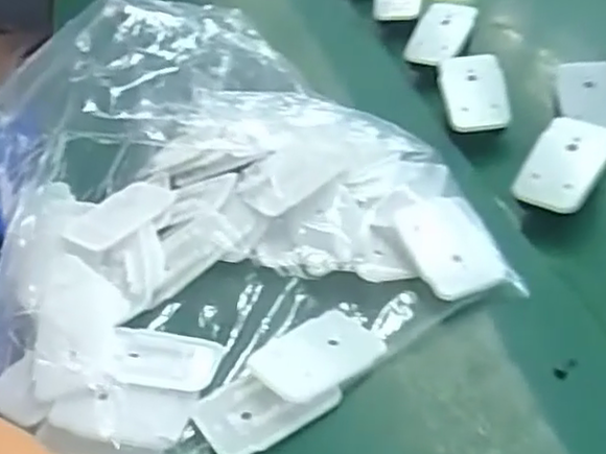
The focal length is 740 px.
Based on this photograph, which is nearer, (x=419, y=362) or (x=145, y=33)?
(x=419, y=362)

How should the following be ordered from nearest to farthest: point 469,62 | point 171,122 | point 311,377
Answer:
1. point 311,377
2. point 171,122
3. point 469,62

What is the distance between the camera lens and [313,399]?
361mm

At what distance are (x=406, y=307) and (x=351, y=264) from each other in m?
0.04

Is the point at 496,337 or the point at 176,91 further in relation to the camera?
the point at 176,91

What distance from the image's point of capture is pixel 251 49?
524 mm

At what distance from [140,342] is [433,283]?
0.16m

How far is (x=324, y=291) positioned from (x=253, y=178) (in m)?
0.10

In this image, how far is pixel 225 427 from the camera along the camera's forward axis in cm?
35.5

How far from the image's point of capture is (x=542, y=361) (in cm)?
37.5

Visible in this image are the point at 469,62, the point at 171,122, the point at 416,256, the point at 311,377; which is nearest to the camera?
the point at 311,377

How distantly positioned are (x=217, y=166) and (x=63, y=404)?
191mm

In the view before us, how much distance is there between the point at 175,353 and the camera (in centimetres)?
39.9

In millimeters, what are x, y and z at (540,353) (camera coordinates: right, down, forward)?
(122, 65, 380)

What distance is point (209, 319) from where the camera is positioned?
424 millimetres

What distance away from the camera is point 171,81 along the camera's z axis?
0.48 m

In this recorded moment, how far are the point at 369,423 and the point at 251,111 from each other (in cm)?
20.6

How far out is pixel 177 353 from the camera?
400 millimetres

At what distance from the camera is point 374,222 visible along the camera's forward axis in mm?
440

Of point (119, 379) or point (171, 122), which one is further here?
point (171, 122)

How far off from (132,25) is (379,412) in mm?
306

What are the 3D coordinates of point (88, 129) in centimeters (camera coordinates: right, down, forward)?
(-13.3, -6.0, 45.7)

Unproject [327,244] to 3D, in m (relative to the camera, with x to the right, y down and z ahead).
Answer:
(0.014, 0.010, 0.421)
